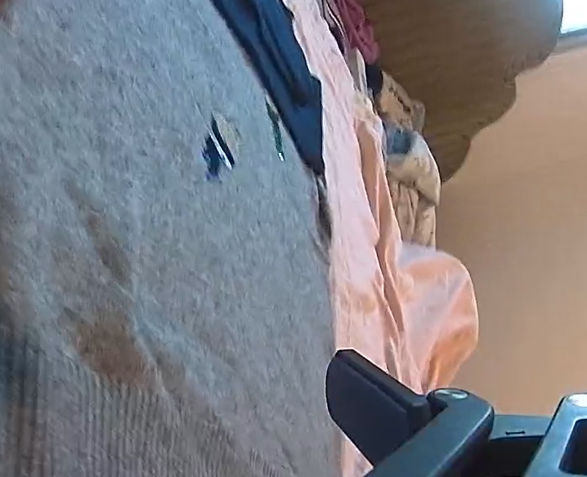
Which is nearest the camera out of the point at (406, 46) and the point at (306, 174)? Use a full sentence. -> From the camera's viewpoint, the closer of the point at (406, 46) and the point at (306, 174) is the point at (306, 174).
How far do you reckon the point at (486, 108) is from the point at (575, 236) in centimeters? Use a full sentence. -> A string stretched from the point at (486, 108) to the point at (575, 236) would measure 71.8 centimeters.
What distance separates the point at (575, 236) from the camera in centimeters? Use a full sentence. -> The picture puts the point at (575, 236) at a depth of 251.3 centimeters.
Pick the nearer of the point at (93, 340) and the point at (486, 108). Use a full sentence. -> Looking at the point at (93, 340) and the point at (486, 108), what sits nearer the lens is the point at (93, 340).
